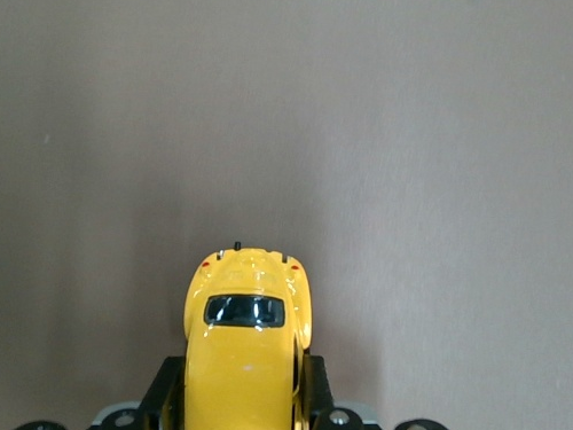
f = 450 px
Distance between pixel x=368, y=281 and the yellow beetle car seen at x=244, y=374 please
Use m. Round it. They're about 0.06 m apart.
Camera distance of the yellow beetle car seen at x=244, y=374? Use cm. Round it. Approximately 13 cm.
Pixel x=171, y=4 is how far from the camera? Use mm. 185 mm.
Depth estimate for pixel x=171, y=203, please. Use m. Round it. Somewhere near 0.18 m.
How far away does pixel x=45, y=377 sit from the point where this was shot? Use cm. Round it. Depth: 17 cm.
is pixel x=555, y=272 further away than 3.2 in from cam yes
